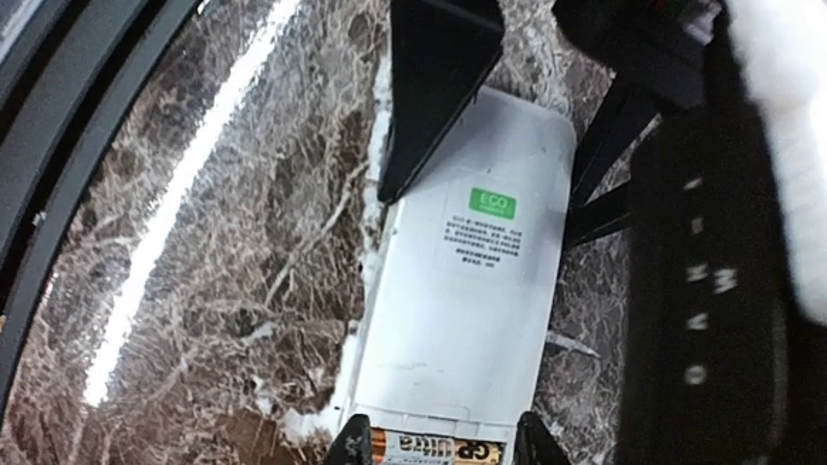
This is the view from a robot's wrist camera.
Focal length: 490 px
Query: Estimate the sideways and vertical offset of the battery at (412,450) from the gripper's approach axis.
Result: 9 millimeters left, then 35 millimeters down.
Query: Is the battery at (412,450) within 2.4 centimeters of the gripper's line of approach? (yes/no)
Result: no
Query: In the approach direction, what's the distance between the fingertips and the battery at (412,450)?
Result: Approx. 19 millimeters.
